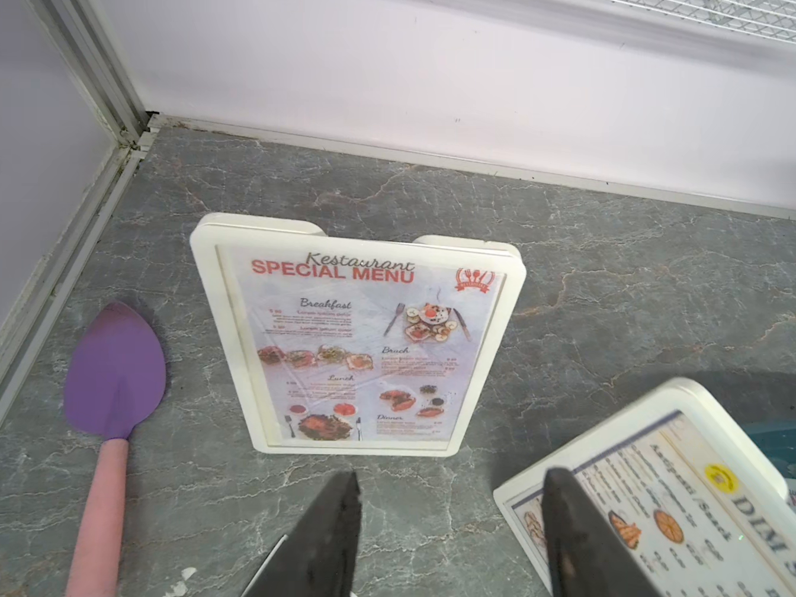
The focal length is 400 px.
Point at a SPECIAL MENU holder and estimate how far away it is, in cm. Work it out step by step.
Position in the image: (355, 337)
Endpoints: (217, 329), (494, 359)
Size in pixels = √((494 - 217)² + (359 - 329)²) = 279 px
True size ≈ 16.7 cm
Distance from the camera = focal length · true size / size in pixels = 400 · 16.7 / 279 = 23.9 cm
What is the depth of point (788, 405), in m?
0.442
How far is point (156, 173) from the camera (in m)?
0.441
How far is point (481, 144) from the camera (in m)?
0.529
